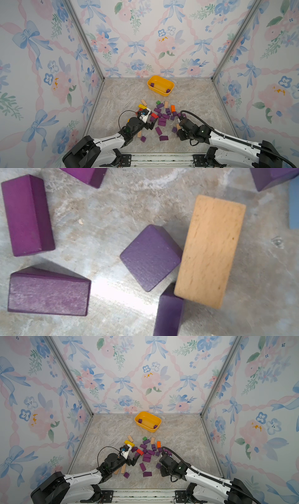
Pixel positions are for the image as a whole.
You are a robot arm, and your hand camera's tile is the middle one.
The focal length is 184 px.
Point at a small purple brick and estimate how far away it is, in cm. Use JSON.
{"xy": [167, 317], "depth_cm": 13.2}
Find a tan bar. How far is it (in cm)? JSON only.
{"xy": [210, 252], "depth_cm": 12.8}
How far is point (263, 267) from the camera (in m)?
0.153
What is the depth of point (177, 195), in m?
0.163
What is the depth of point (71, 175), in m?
0.162
